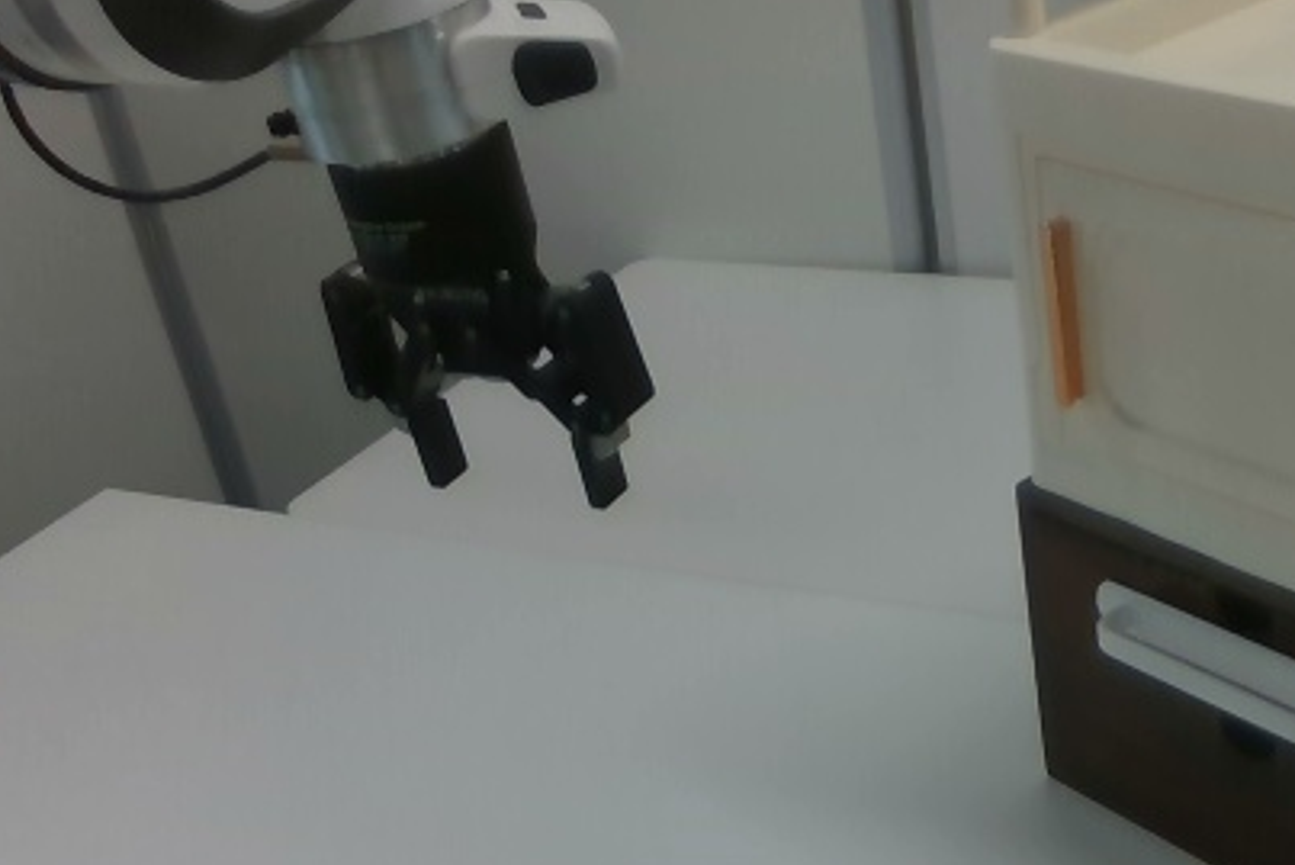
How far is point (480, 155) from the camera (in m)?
0.783
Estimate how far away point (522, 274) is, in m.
0.809
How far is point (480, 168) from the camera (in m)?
0.779
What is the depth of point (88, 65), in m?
0.677
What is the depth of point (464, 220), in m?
0.782
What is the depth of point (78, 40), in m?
0.661
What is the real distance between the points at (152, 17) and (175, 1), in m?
0.009
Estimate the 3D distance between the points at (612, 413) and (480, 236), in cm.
8.8
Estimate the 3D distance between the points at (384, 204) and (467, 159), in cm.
3.8
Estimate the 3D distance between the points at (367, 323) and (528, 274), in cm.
9.9
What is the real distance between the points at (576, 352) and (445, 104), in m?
0.110
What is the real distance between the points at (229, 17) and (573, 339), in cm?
19.3
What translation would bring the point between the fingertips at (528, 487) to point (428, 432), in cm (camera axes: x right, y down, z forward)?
-4.5, -2.5, 0.0
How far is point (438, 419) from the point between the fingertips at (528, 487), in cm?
5.3
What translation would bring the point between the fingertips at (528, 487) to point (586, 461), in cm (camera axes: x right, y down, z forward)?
3.3, -0.6, -4.4
